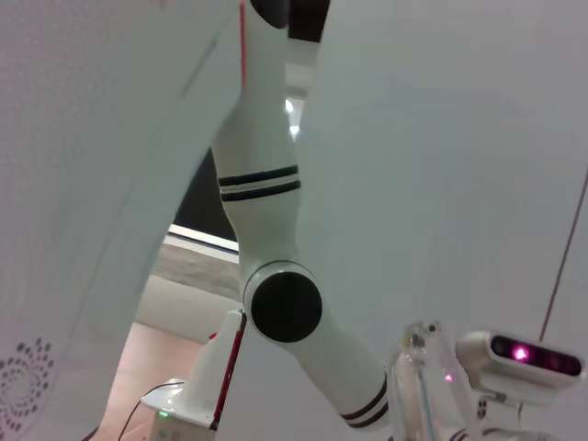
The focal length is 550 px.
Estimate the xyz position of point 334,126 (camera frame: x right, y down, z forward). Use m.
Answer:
(0.048, -0.134, 0.771)

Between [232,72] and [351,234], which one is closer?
[232,72]

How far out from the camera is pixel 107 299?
272 mm

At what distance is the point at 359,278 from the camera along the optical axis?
754 mm

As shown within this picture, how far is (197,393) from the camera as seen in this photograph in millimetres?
1891

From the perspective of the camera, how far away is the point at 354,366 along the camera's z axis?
1.565ft

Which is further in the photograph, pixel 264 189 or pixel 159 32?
pixel 264 189

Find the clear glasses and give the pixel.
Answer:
(415, 368)

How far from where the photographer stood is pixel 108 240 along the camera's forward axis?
25.6cm

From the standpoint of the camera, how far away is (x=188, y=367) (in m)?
2.816

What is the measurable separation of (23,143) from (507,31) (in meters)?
0.693

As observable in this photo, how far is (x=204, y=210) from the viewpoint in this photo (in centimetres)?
417.1

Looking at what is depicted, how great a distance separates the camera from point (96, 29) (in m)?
0.198

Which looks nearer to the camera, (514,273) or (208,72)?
(208,72)

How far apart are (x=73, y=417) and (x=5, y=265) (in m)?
0.113

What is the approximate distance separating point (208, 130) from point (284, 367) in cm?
50.7

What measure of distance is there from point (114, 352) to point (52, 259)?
0.097m

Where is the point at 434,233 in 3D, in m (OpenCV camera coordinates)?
(0.177, 0.015, 0.737)
